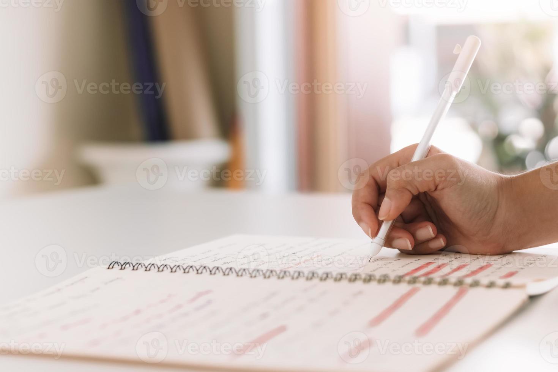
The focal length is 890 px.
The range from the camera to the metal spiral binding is 46.4 cm.
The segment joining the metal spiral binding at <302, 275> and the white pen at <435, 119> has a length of 14.5 cm.
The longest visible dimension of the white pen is 14.8 cm.
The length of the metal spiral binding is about 21.0 cm.
